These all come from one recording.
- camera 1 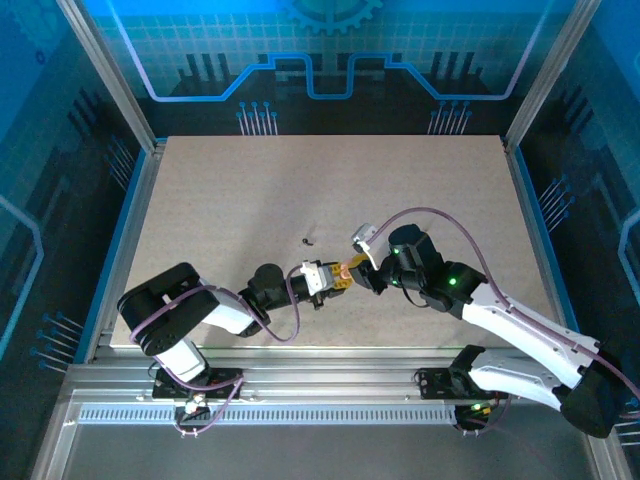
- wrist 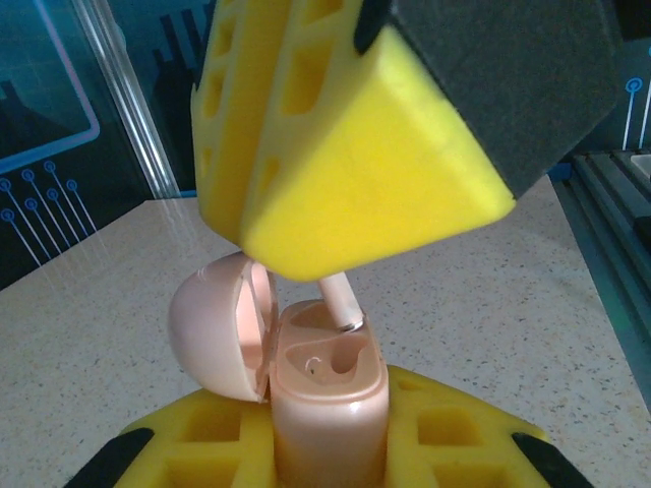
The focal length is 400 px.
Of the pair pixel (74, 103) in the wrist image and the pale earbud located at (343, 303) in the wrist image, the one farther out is pixel (74, 103) in the wrist image.
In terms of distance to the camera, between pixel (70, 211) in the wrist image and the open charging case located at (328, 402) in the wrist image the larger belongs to pixel (70, 211) in the wrist image.
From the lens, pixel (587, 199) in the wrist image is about 46.7 centimeters away.
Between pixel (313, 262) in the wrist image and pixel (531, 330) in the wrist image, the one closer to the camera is pixel (313, 262) in the wrist image.
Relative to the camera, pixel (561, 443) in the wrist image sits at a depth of 21.5 centimeters.
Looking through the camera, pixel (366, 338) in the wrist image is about 7.4 centimeters away.
